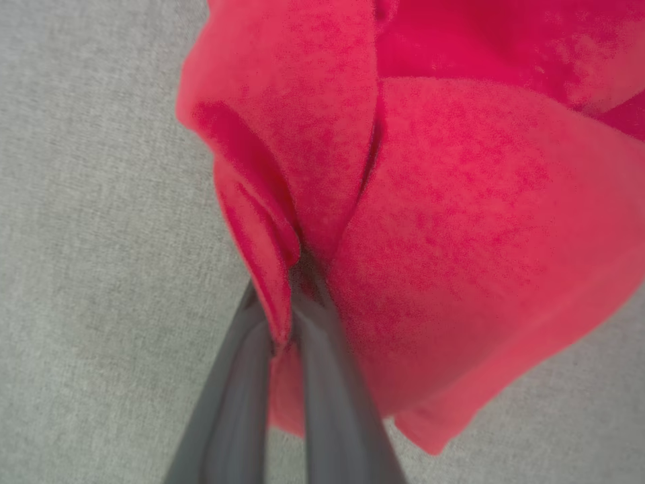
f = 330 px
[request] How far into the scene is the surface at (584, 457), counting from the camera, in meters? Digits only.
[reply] 0.151
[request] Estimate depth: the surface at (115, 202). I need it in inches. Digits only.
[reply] 5.6
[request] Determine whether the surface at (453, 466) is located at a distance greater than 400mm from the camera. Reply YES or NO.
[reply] NO
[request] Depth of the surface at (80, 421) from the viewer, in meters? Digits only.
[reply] 0.151
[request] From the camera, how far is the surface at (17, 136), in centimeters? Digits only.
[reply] 14.6
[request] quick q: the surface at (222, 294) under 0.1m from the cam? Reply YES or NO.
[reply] NO
